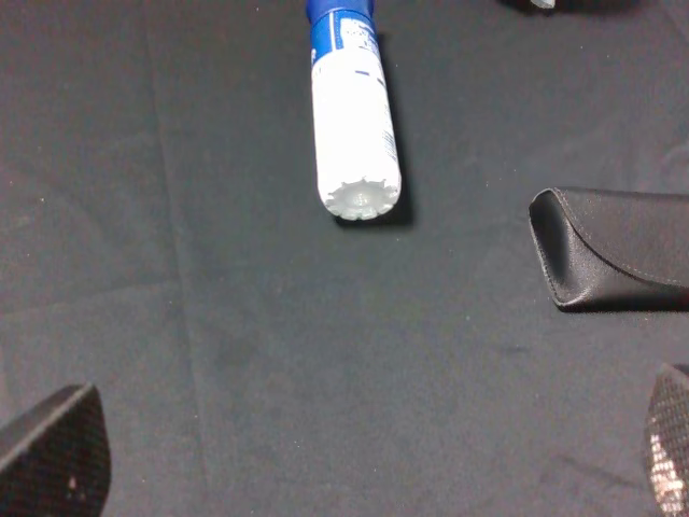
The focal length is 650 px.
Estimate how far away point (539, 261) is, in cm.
41.1
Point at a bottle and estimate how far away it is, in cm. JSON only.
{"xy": [357, 164], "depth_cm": 37.8}
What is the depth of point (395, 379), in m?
0.368
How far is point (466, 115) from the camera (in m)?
0.468
